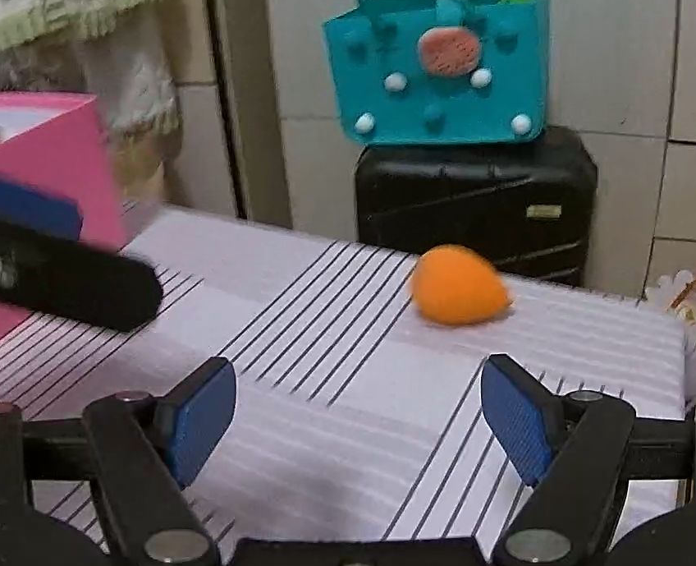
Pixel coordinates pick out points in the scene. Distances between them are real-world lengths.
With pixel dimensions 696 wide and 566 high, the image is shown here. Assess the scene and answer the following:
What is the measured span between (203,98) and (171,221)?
3.041 feet

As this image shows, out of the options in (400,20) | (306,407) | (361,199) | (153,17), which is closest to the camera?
(306,407)

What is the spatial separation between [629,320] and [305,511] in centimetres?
20.3

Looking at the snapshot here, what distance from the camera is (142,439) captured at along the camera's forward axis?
3.22 inches

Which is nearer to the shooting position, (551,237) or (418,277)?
(418,277)

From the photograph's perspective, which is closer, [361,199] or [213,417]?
[213,417]

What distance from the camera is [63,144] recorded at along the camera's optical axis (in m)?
0.349

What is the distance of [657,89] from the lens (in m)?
0.878

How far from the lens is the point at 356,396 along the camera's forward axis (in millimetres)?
285

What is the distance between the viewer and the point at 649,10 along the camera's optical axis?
0.812m

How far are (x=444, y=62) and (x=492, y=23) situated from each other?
0.086m

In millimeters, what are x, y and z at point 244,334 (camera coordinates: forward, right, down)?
(330, -56, 28)

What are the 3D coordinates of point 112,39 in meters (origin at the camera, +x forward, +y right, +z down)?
(1.128, -0.492, -0.494)

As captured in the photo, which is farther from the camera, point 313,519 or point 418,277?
point 418,277

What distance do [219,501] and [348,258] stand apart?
0.193 metres

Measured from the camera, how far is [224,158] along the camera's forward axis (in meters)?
1.354

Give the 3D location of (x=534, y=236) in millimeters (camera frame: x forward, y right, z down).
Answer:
(842, 265, -63)

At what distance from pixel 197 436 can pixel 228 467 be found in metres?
0.151

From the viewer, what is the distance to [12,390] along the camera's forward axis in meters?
0.294

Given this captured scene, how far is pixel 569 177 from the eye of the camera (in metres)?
0.796

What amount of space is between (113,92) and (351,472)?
1.183 m

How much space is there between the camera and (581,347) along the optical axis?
301mm

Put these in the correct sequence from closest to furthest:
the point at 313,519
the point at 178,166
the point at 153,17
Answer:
1. the point at 313,519
2. the point at 153,17
3. the point at 178,166
